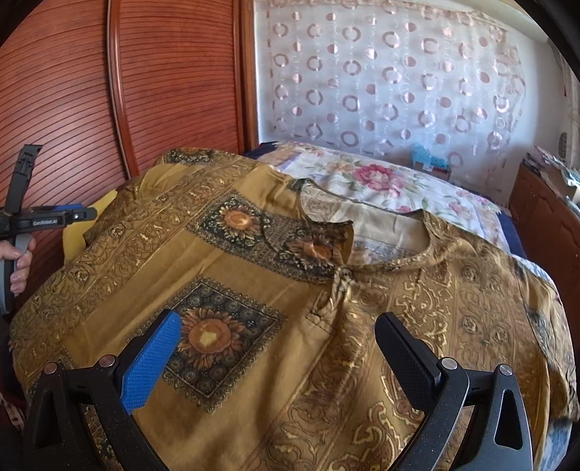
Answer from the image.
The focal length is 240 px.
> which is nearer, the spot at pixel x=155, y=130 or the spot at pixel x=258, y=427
Closer: the spot at pixel x=258, y=427
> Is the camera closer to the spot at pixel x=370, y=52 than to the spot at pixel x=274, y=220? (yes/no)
No.
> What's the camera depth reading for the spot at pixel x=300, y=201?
About 12.2 inches from the camera.
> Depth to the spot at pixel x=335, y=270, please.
It's 8.2 inches away.
